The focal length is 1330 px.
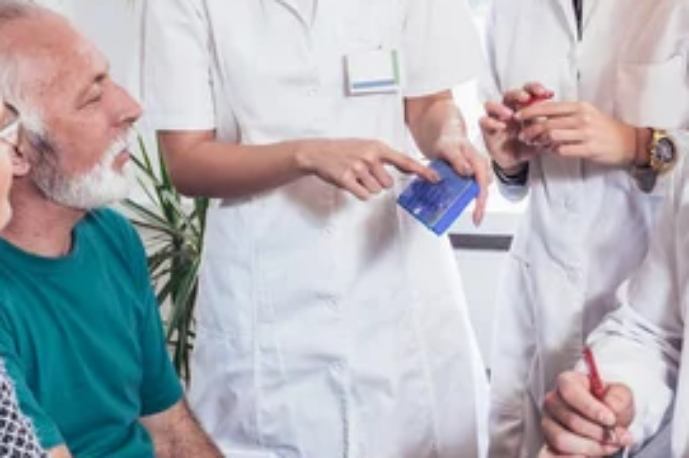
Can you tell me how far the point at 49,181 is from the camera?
185cm

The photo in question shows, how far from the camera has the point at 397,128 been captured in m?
2.53

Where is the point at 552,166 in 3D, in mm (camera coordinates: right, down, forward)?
(372, -111, 2372)

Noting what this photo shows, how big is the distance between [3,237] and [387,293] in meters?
0.81

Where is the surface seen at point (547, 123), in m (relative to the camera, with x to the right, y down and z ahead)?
(0.33, -0.17, 2.16)

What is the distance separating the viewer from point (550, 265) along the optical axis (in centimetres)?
239

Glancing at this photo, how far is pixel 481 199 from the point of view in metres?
2.23

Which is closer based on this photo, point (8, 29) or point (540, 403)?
point (8, 29)

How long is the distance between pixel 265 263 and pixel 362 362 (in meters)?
0.25

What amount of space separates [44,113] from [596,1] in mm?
1007

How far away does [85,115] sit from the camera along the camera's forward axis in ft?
6.20

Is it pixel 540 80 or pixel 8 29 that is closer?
pixel 8 29

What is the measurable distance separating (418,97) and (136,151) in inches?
50.7

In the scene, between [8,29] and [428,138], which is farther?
[428,138]

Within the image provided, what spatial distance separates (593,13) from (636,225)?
0.38 metres

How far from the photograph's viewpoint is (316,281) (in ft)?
7.92

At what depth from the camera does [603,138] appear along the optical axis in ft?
7.08

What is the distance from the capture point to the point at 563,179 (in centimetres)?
237

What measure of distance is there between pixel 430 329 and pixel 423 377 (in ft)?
0.30

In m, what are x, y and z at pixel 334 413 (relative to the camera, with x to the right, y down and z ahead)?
(-0.02, 0.34, 2.45)

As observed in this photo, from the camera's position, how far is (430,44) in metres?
2.51
